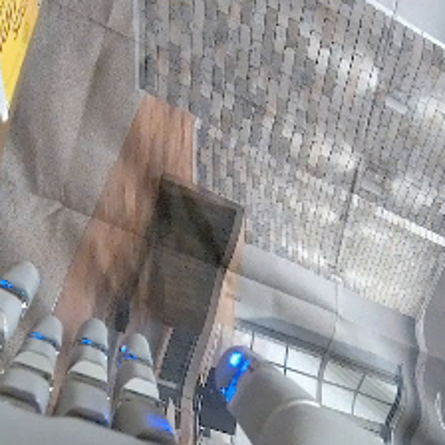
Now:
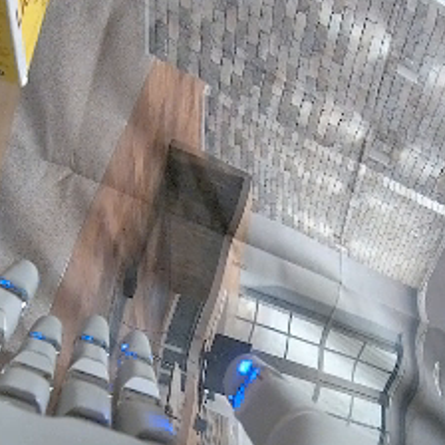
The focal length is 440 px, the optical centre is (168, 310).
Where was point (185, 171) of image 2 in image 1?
[177, 204]
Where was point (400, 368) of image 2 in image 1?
[401, 400]
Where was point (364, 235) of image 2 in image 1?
[359, 265]
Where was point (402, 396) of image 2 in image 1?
[404, 429]
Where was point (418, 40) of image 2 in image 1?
[405, 73]
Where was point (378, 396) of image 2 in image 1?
[380, 429]
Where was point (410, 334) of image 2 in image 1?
[409, 365]
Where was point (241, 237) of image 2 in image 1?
[235, 268]
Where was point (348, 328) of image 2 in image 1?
[346, 360]
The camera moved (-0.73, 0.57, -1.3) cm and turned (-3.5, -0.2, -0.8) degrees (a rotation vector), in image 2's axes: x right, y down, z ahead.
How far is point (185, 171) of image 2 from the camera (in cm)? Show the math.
Same point in image 1: (177, 204)
Lens distortion: small, but non-square pixels can throw off triangulation
Depth by eye ≈ 58.7 cm
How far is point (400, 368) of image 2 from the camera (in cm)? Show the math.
Same point in image 1: (401, 400)
Lens distortion: small, but non-square pixels can throw off triangulation
Depth by eye ≈ 67.9 cm
